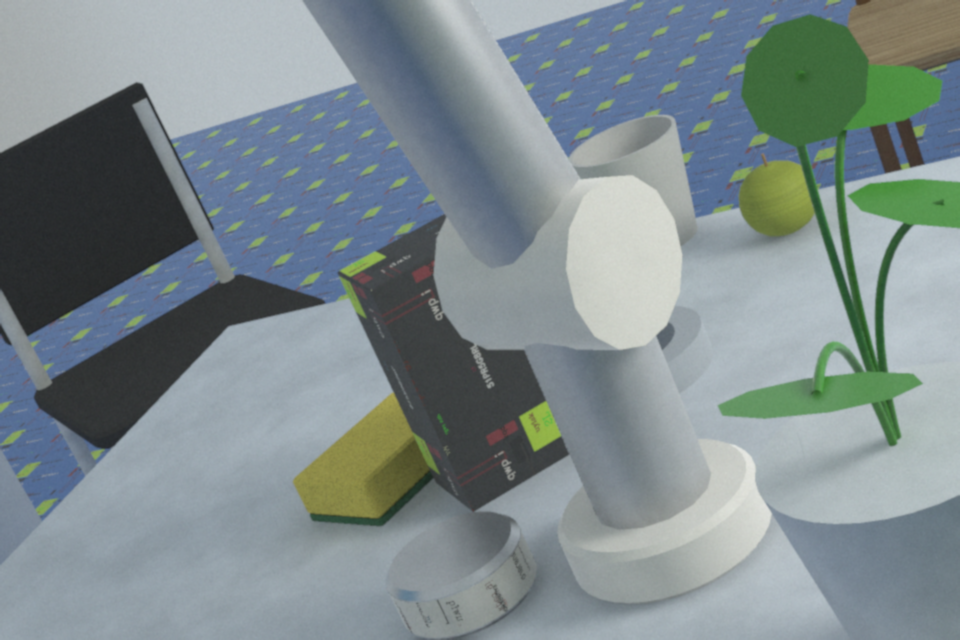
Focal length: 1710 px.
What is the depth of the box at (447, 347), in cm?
110.2
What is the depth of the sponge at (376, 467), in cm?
122.0
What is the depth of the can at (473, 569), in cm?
97.9
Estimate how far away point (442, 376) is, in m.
1.07
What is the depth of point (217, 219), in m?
5.45
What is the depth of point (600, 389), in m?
0.90
